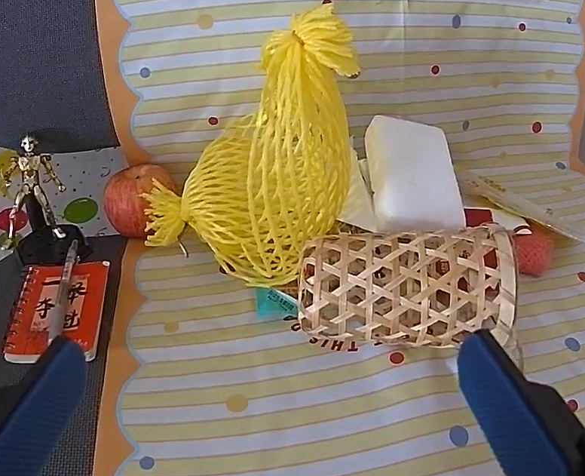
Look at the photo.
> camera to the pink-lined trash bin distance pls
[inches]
Pink-lined trash bin not visible
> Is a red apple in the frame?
Yes
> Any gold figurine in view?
Yes
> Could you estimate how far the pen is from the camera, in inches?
About 13.3 inches
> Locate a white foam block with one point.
[412, 176]
